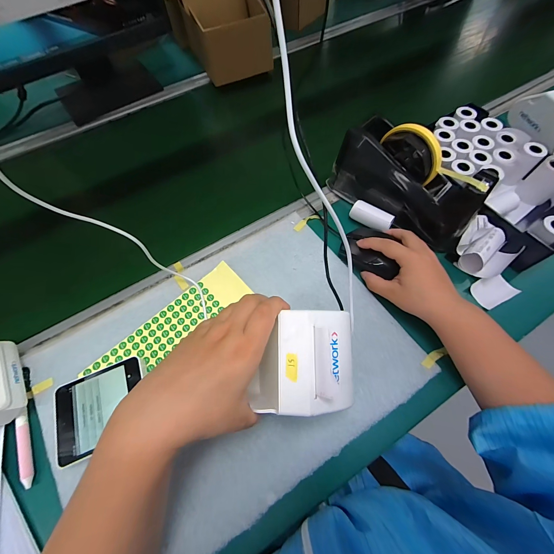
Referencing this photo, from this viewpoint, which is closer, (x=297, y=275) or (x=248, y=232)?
(x=297, y=275)

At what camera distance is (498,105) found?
1.743 ft

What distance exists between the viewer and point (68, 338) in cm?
35.5

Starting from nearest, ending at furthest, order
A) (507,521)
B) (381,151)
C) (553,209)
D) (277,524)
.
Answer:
1. (507,521)
2. (277,524)
3. (381,151)
4. (553,209)

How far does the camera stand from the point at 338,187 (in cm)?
43.6

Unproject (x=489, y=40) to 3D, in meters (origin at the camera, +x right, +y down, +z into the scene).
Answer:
(0.808, -0.900, 1.012)

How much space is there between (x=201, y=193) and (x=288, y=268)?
28.6 cm

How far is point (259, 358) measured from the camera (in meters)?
0.218

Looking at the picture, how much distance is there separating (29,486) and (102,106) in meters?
0.767

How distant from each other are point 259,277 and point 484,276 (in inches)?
11.90

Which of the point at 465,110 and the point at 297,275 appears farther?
the point at 465,110

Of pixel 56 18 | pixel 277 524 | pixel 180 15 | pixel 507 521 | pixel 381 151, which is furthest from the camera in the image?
pixel 180 15

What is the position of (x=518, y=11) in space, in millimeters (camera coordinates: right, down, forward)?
(852, -936, 939)

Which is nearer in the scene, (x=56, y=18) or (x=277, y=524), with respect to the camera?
(x=277, y=524)

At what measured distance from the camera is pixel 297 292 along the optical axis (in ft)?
1.205

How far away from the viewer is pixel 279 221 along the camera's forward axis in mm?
421

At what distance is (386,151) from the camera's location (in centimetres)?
35.4

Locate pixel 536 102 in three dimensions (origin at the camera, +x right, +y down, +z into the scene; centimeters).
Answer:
(40.6, -27.4, 41.7)

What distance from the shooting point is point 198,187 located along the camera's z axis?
0.543m

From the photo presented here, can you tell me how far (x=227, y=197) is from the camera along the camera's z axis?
55.8cm

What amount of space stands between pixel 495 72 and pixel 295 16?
3.279 ft

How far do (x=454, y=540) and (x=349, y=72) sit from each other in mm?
925

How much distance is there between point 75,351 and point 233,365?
270 millimetres
